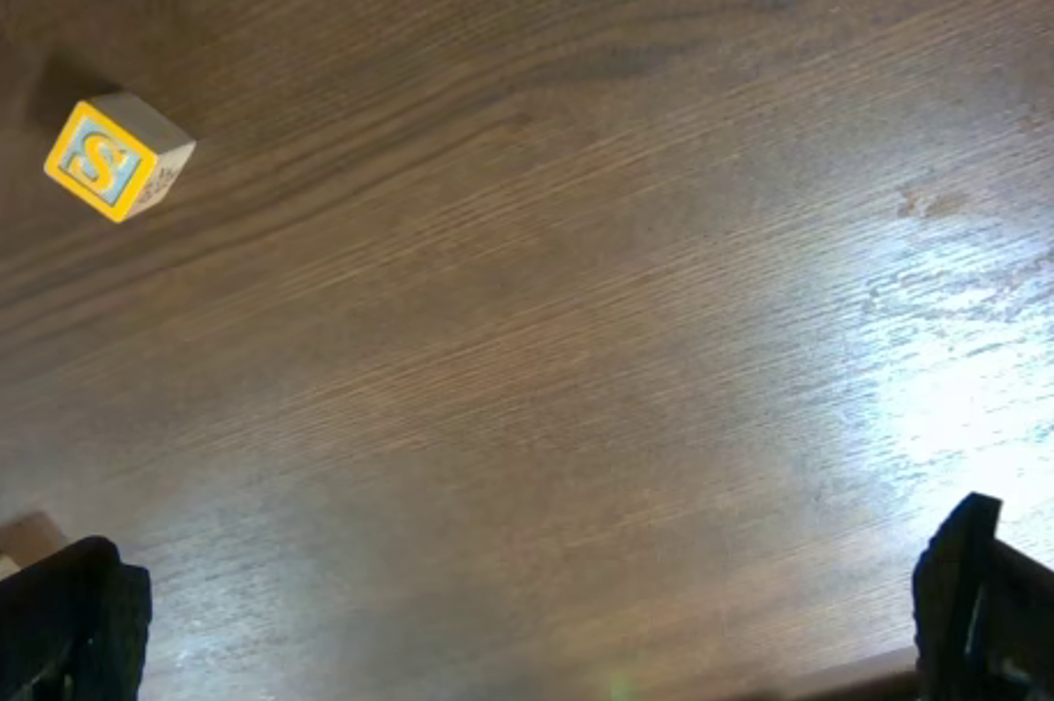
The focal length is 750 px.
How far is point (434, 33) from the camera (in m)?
0.258
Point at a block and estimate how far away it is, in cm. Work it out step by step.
Pixel: (118, 155)
Endpoints: (86, 202), (150, 106)
Apparent size = √((150 - 86)² + (202 - 106)²) = 115 px
Real size ≈ 4.1 cm
Distance = focal length × real size / apparent size = 750 × 4.1 / 115 = 26.7 cm
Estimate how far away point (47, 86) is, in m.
0.273
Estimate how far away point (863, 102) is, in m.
0.258
